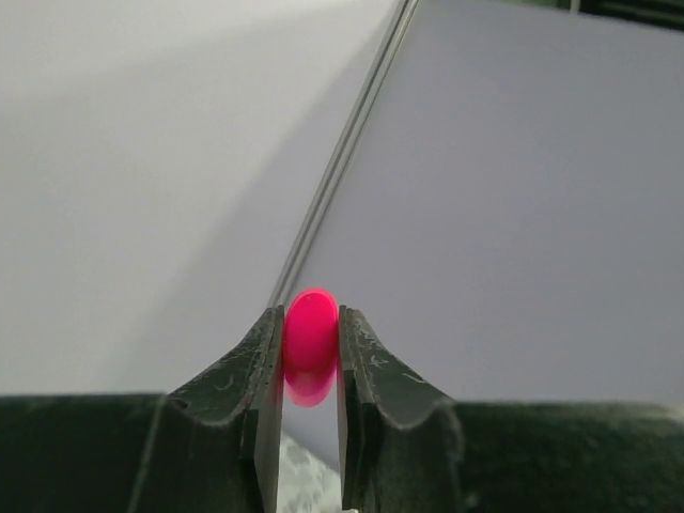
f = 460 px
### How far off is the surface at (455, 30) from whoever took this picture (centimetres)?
91

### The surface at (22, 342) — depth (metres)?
0.51

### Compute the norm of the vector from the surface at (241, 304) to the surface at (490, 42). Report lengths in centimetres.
69

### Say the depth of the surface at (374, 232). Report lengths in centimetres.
94

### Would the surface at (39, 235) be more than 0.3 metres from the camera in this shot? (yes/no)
Yes

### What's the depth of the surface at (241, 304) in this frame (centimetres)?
89

